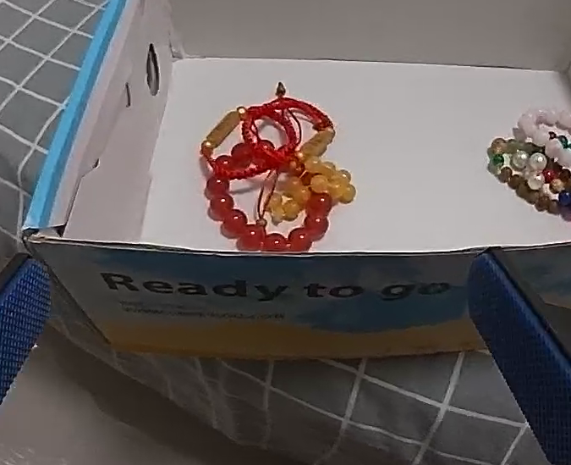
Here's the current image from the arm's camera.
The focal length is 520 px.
### Roughly how far is the spot at x=337, y=59 from the spot at x=165, y=211 in the actual scene?
(1) 3.3 inches
(2) 7.0 inches
(2)

### Roughly how far is the spot at x=216, y=172 from the spot at x=491, y=25 in the actual scene?
(1) 19.6 inches
(2) 41.6 inches
(3) 9.2 inches
(4) 4.3 inches
(3)

### Roughly how far is the spot at x=240, y=237 from the spot at x=542, y=235 in the actual scene?
(1) 3.7 inches
(2) 7.3 inches
(2)

### Is it the case that the spot at x=19, y=420 is closer to the camera than the spot at x=337, y=59?
(1) Yes
(2) No
(2)

### I want to know how far the spot at x=491, y=25 is from the camera.
(1) 13.7 inches
(2) 6.7 inches
(1)

### The spot at x=240, y=237 is how far from the camera?
(1) 6.3 inches
(2) 11.3 inches
(3) 3.5 inches
(4) 1.9 inches
(2)

### Need depth of the spot at x=216, y=172 from the camera.
(1) 11.8 inches
(2) 7.5 inches
(3) 18.7 inches
(4) 4.8 inches
(1)

